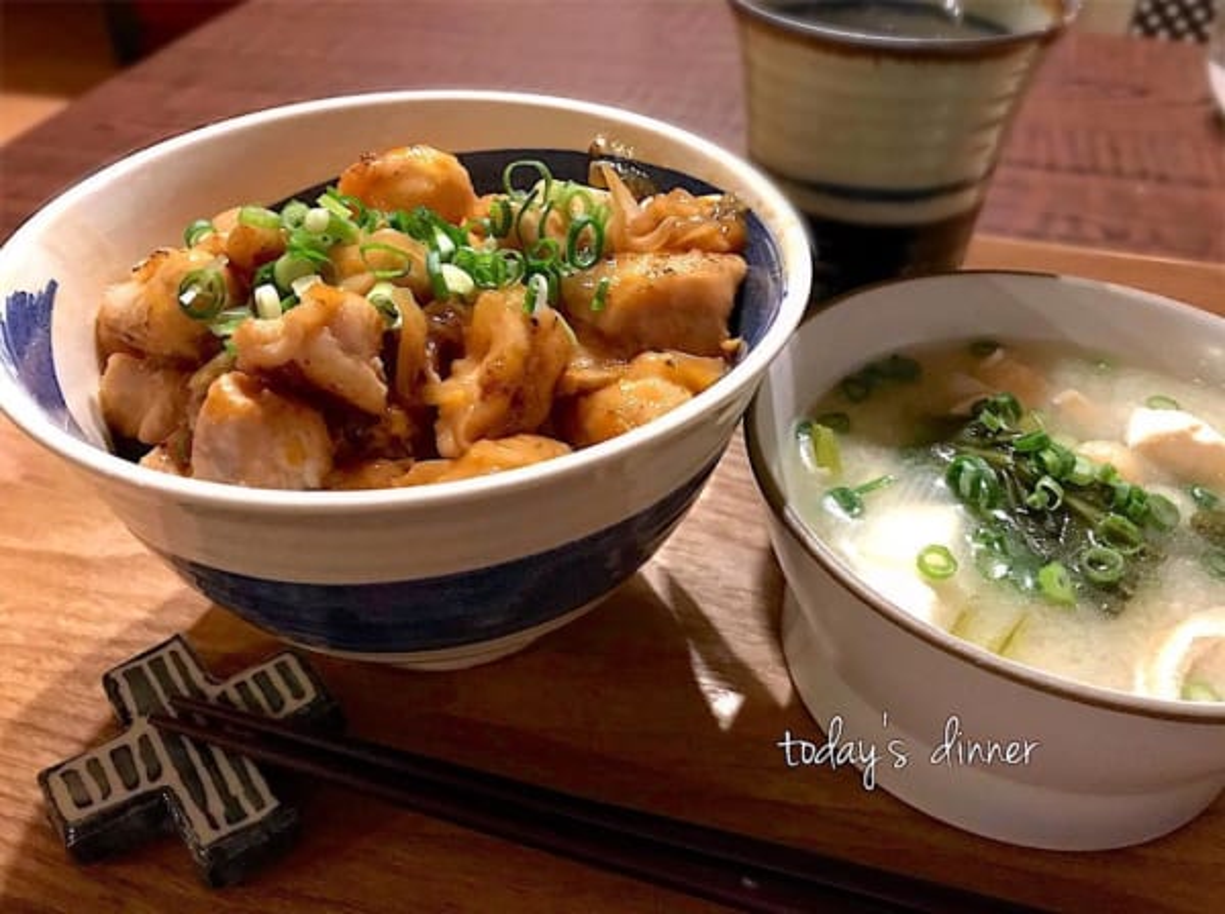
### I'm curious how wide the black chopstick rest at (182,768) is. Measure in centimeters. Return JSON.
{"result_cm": 4.4}

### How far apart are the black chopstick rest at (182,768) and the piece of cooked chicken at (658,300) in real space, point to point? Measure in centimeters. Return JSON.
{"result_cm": 12.5}

